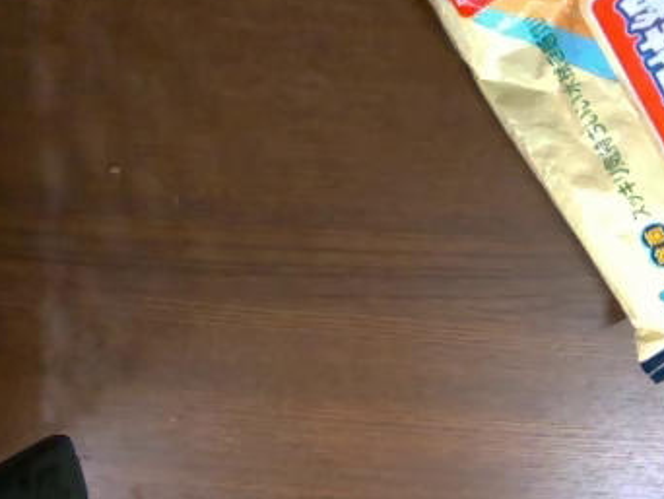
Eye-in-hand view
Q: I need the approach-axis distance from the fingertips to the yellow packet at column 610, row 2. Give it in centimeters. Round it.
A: about 18 centimeters
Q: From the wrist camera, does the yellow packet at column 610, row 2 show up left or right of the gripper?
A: right
